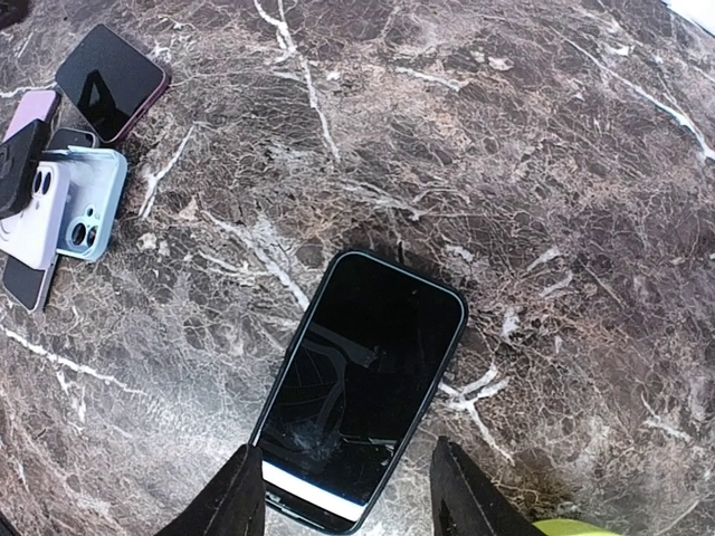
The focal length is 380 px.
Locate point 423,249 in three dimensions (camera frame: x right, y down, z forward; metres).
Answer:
(0.041, -0.010, 0.202)

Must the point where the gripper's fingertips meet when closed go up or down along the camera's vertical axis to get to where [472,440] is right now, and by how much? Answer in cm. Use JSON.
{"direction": "down", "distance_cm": 4.0}

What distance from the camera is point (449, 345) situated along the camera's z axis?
18.5 centimetres

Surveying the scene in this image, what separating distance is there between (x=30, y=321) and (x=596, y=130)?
43.5cm

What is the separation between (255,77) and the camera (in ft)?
0.763

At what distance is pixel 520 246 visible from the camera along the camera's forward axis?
19.5 centimetres

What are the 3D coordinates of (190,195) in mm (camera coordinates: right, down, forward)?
(-99, -46, 226)

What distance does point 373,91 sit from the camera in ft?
0.719

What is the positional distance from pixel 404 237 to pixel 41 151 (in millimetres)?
265

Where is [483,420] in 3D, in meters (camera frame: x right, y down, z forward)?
(0.072, 0.080, 0.185)

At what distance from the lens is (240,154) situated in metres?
0.225

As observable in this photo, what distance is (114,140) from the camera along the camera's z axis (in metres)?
0.236

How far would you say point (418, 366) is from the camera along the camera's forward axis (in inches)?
7.30

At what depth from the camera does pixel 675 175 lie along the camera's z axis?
18.5 cm

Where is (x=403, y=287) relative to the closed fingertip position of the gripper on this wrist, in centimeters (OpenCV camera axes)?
(2.8, -4.3, 9.8)

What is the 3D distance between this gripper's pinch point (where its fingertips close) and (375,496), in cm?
11.0

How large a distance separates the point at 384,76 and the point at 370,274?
0.127 metres

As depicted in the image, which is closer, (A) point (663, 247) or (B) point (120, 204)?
(A) point (663, 247)

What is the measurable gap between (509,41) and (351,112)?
12.3cm

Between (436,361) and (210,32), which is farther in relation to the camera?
(210,32)

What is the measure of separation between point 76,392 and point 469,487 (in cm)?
27.1

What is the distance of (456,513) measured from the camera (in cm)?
7.7

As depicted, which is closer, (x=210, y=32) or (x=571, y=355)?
(x=571, y=355)

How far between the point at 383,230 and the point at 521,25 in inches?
7.21

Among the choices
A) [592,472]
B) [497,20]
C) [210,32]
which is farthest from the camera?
[210,32]

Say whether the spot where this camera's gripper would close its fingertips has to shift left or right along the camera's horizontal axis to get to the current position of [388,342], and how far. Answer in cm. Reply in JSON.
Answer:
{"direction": "right", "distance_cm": 2.0}

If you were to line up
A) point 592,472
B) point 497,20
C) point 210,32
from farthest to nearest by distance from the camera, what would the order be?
point 210,32
point 497,20
point 592,472
